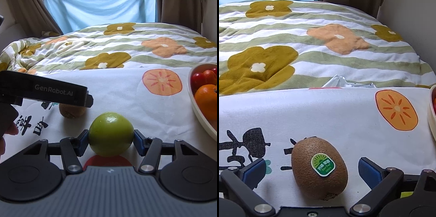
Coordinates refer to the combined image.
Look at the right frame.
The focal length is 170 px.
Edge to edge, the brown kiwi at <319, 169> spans two inches.
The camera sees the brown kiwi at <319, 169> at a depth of five inches.
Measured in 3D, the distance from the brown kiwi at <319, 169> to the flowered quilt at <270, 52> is twenty-one inches.
